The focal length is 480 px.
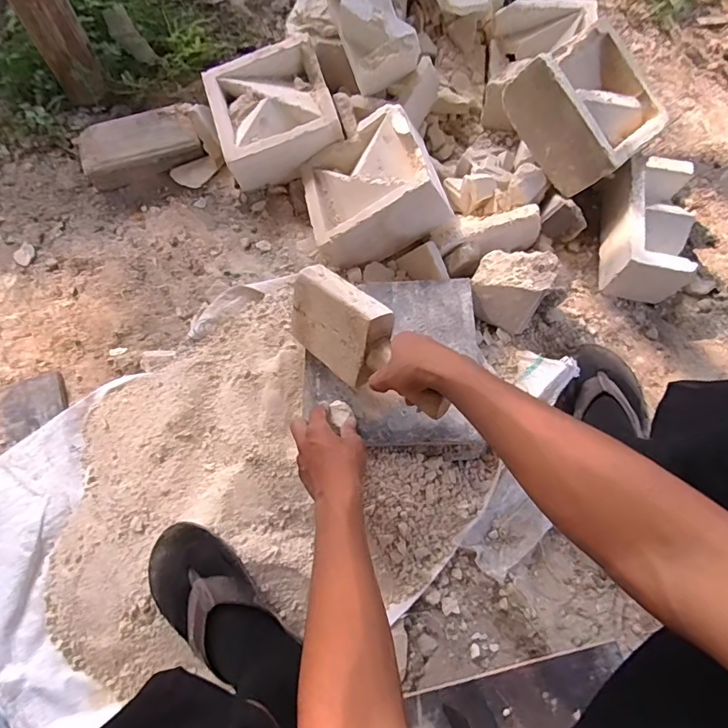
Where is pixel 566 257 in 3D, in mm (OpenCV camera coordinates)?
(348, -184, 821)

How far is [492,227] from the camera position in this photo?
0.73 m

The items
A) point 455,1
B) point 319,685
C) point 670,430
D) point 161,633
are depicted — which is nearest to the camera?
point 319,685

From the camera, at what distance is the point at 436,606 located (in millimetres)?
624

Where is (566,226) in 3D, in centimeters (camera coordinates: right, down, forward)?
(32.9, -22.3, 77.6)

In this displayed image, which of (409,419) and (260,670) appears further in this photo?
(409,419)

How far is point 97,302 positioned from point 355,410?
49.8cm

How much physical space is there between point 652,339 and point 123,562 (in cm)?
83.2

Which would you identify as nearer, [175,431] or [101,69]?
[175,431]

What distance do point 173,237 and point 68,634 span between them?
61.6 centimetres

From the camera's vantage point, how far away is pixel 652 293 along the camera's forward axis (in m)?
0.78

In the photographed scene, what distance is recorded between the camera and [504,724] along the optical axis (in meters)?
0.47

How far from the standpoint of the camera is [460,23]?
0.95 metres

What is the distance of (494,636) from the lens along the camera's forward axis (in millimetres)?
617

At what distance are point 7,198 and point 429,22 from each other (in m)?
0.89

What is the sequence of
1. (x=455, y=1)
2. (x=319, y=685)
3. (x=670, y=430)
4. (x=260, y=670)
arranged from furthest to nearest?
(x=455, y=1)
(x=260, y=670)
(x=670, y=430)
(x=319, y=685)

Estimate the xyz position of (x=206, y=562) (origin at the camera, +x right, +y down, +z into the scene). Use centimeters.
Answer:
(-18.3, 23.1, 55.4)

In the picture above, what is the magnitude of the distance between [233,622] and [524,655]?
361 millimetres

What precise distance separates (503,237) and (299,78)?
1.505 feet

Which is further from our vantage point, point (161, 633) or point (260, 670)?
point (161, 633)

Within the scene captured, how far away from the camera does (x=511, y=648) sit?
2.000 feet

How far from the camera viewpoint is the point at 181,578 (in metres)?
0.56

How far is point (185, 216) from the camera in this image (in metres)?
0.86
